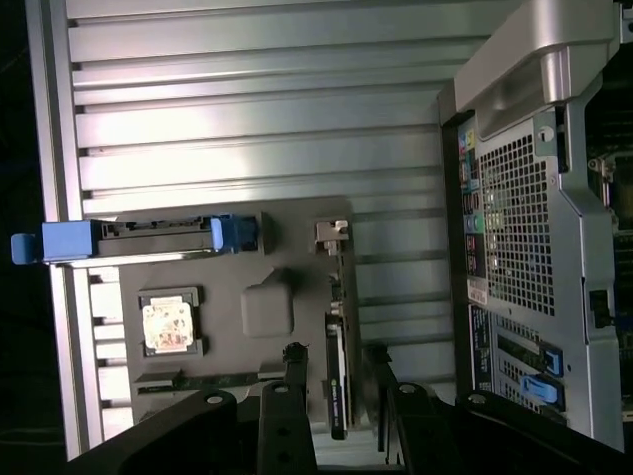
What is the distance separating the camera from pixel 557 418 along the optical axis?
0.764 feet

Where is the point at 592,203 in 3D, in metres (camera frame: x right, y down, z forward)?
(0.147, -0.018, 0.209)

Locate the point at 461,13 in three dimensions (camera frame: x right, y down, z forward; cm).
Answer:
(13.4, -20.7, 36.4)

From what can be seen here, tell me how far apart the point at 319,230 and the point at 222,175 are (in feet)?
0.53

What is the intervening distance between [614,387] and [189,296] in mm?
309

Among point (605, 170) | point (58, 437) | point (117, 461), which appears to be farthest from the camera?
point (58, 437)

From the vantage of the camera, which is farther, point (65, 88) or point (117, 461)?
point (65, 88)

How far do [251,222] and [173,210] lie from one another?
10.1 cm

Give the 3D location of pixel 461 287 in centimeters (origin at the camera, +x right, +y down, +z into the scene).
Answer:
(13.1, 4.5, 35.6)

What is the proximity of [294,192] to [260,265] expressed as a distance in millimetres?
75

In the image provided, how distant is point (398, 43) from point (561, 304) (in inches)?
10.58

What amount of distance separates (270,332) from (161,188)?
21.4cm

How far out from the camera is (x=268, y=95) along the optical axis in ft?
1.21

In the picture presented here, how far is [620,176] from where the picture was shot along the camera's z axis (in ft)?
1.16

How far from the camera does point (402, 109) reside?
0.37 meters

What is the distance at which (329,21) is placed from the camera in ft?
1.20

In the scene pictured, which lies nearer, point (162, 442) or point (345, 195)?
point (162, 442)

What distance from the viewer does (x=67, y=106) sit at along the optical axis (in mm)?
367

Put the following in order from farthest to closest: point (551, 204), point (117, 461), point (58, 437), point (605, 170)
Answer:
point (58, 437) → point (605, 170) → point (551, 204) → point (117, 461)

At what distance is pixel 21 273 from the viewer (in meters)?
1.21

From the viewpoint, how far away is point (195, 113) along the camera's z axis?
1.205 feet

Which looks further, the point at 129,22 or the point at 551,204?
the point at 129,22

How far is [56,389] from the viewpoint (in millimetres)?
1211
